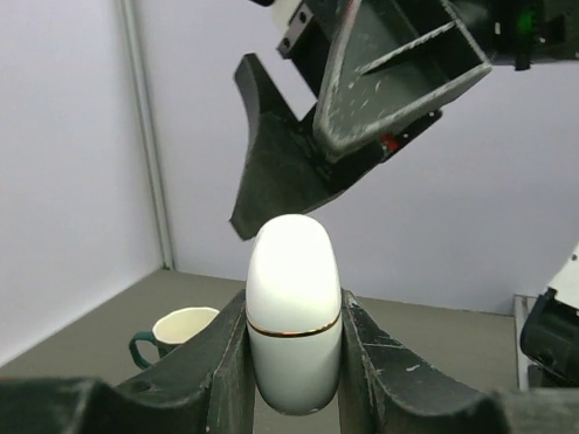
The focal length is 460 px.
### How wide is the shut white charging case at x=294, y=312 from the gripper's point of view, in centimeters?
2.4 centimeters

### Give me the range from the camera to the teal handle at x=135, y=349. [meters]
0.566 meters

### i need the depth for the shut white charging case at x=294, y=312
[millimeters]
110 millimeters

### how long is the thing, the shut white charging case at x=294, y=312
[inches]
2.1 inches

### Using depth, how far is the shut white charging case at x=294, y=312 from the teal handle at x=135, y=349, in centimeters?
51.0 centimeters

